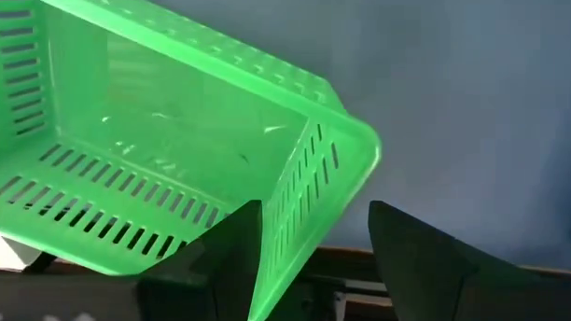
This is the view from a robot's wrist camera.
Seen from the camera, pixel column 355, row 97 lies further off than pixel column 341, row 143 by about 0.054 m.
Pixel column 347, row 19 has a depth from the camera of 0.149 m.
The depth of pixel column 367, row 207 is 0.198 m.
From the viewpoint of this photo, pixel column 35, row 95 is 0.169 m away.
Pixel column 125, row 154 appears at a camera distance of 0.195 m.
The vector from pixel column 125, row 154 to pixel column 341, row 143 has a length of 0.149 m.
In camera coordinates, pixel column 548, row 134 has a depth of 0.164 m.
